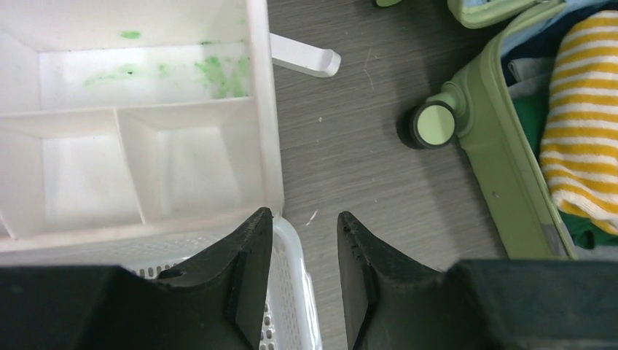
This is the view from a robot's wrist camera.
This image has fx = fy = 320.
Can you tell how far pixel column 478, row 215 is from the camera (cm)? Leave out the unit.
40.6
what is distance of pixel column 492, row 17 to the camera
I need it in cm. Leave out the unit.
32.2
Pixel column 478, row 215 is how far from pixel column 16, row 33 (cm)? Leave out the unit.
46.9
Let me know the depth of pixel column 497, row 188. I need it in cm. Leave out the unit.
35.4
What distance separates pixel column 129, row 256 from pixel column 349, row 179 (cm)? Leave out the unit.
27.1
